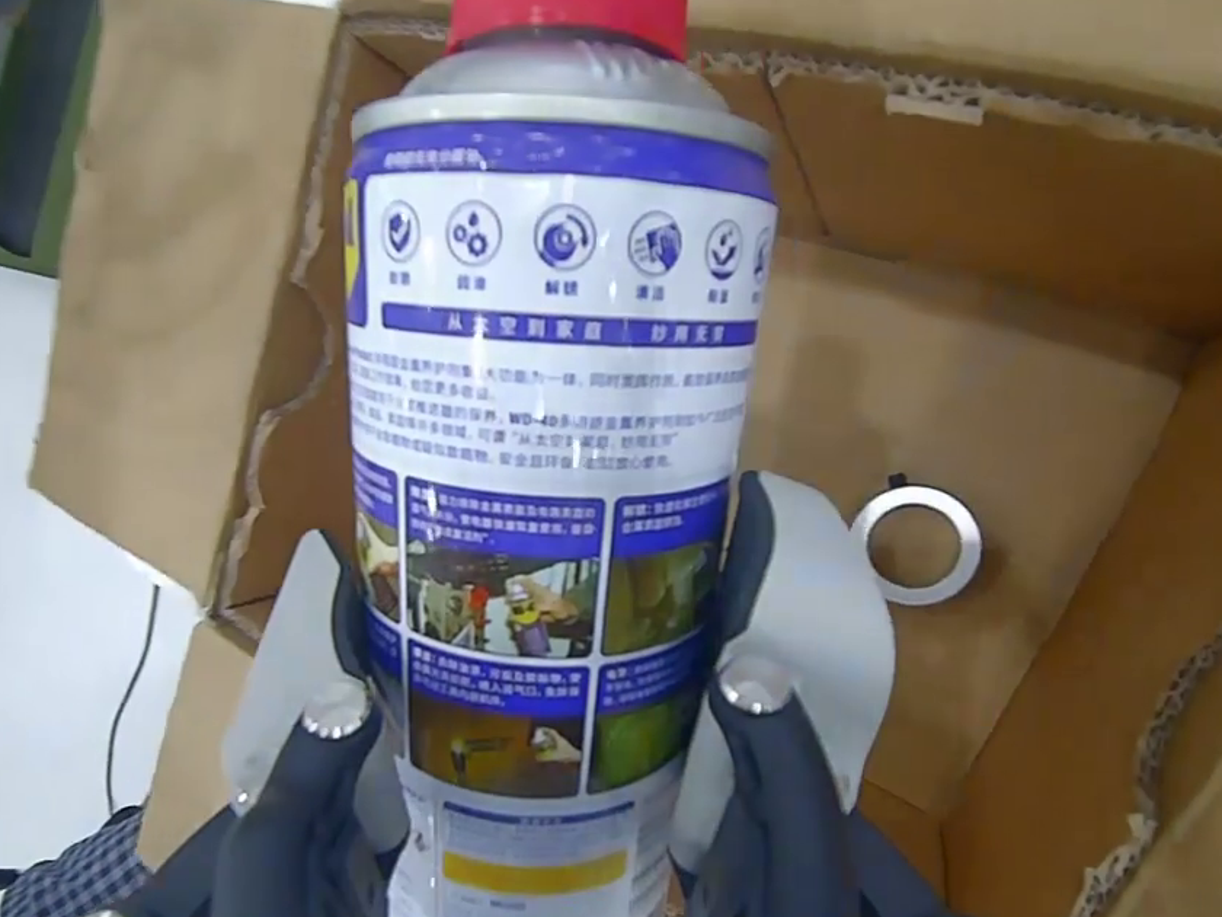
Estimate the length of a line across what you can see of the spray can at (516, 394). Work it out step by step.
Real span ~ 5.6 cm
Opposite edges: (351, 394), (745, 394)
Span in the image = 745 - 351 = 394 px
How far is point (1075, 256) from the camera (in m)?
0.207
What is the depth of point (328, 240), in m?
0.255
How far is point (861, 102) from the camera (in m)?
0.165
